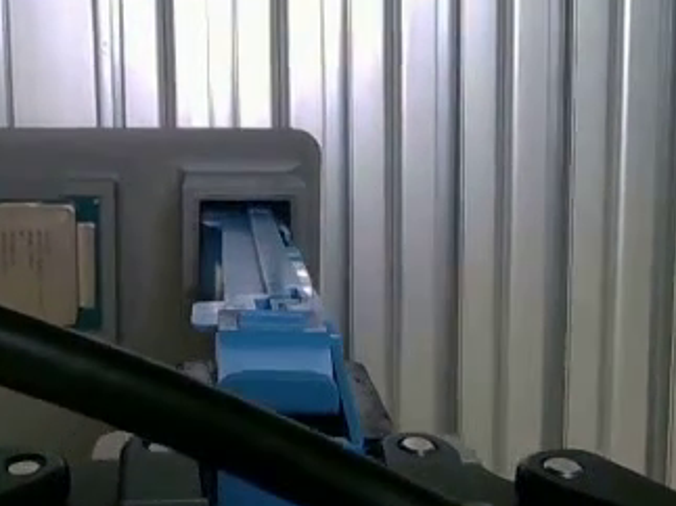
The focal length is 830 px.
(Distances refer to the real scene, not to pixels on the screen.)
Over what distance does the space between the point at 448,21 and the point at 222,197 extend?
10.7cm

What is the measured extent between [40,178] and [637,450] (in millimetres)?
243

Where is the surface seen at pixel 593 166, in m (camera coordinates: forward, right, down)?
(0.313, 0.091, -0.032)

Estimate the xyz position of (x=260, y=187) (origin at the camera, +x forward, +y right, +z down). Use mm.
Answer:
(263, -25, -21)

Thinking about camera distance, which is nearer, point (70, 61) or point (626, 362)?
point (70, 61)

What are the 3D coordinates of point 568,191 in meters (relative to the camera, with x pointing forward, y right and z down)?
(0.314, 0.082, -0.023)

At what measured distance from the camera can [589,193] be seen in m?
0.32

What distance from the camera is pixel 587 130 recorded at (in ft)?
1.02

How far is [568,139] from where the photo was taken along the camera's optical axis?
31.0 cm

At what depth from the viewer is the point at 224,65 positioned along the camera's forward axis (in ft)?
0.93

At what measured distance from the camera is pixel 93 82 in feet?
0.91

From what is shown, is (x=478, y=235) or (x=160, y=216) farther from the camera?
(x=478, y=235)

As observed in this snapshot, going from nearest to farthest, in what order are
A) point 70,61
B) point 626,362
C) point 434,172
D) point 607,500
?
point 607,500 < point 70,61 < point 434,172 < point 626,362

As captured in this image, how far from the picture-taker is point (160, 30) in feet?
0.91

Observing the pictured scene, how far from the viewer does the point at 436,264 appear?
1.018ft

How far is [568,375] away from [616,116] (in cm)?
9.7

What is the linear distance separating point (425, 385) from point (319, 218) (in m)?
0.08

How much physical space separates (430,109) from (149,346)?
13.0 centimetres

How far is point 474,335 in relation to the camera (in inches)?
12.49

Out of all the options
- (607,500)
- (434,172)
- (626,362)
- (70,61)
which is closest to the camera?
(607,500)

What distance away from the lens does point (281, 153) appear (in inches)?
11.19

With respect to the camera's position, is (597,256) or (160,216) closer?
(160,216)

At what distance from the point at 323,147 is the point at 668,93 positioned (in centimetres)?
12.7
